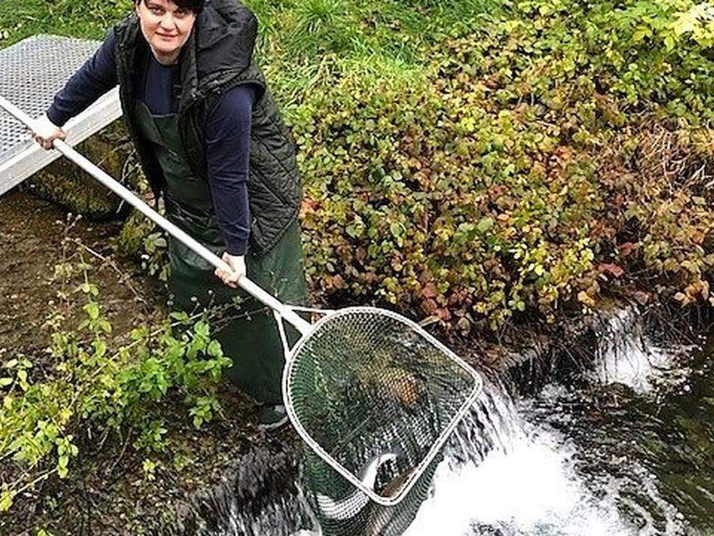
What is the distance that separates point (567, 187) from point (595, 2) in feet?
6.60

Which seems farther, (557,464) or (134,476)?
(557,464)

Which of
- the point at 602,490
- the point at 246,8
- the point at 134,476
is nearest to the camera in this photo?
the point at 246,8

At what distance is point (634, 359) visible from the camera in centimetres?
482

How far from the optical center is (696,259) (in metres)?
4.82

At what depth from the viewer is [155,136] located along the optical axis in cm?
279

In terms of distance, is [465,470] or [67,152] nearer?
[67,152]

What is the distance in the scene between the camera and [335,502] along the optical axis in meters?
2.92

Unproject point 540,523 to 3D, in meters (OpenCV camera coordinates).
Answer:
(0.81, 1.12, 3.99)

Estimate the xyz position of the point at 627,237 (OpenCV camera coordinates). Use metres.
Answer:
(1.49, -0.17, 5.01)

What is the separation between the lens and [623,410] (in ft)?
15.0

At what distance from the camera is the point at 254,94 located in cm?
266

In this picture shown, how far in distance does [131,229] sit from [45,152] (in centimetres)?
97

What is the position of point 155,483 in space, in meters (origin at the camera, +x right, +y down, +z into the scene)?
(-0.74, 0.80, 3.31)

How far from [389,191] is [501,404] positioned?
1.18m

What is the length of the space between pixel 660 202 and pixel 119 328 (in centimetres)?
297

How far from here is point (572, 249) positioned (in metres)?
4.54

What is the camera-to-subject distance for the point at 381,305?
4330 millimetres

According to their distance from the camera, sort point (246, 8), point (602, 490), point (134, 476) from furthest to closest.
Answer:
point (602, 490)
point (134, 476)
point (246, 8)

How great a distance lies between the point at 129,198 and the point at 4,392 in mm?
1142

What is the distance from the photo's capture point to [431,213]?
4.56m

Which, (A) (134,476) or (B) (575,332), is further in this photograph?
(B) (575,332)

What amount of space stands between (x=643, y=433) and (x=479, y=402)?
0.88 metres
